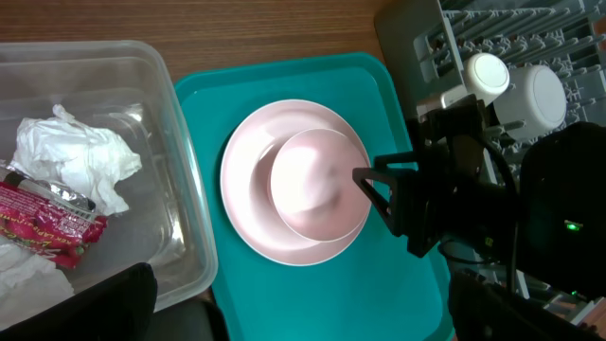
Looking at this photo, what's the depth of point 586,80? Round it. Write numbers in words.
twenty inches

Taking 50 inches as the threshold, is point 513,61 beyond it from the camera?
no

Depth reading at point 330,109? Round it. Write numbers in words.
sixteen inches

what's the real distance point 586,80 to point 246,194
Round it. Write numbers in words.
twenty-four inches

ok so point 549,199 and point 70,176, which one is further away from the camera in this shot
point 70,176

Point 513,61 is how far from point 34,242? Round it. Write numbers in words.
twenty-six inches

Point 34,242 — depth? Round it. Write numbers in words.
nine inches

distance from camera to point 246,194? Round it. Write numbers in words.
thirteen inches

